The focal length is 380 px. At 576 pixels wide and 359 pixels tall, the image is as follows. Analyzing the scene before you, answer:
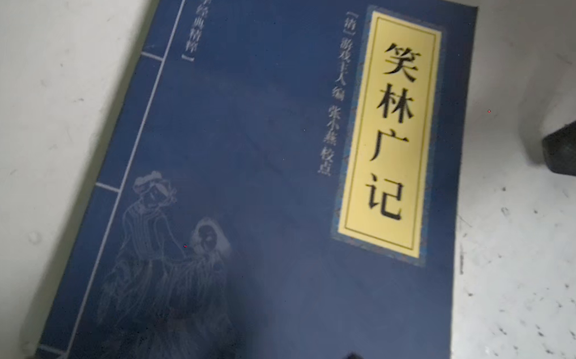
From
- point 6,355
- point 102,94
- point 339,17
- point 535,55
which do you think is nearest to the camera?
point 6,355

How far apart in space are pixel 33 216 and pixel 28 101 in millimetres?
40

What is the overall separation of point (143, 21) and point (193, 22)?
22 mm

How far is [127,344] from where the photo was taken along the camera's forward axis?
4.43 inches

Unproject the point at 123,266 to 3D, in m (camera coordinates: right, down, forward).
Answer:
(-0.053, 0.027, 0.115)

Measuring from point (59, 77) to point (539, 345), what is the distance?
0.212 m

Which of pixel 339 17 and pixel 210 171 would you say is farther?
pixel 339 17

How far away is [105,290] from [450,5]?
179mm

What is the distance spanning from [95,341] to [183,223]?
4.4 cm

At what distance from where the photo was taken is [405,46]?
17.5cm

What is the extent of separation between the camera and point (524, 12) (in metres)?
0.224

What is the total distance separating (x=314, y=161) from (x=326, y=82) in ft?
0.104

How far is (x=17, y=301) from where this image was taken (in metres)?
0.108

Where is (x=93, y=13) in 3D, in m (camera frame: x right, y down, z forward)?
(-0.077, -0.062, 0.134)

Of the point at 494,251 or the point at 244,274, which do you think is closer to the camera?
the point at 244,274

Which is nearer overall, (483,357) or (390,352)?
(390,352)

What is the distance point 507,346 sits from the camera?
179mm

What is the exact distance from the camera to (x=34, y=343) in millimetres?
109

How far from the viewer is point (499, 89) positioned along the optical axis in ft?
0.676

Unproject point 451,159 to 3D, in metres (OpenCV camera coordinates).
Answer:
(0.060, -0.008, 0.169)

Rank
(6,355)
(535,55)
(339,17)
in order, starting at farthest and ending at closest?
(535,55) > (339,17) > (6,355)

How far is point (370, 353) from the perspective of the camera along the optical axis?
140mm

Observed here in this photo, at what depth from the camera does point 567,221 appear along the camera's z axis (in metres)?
0.204
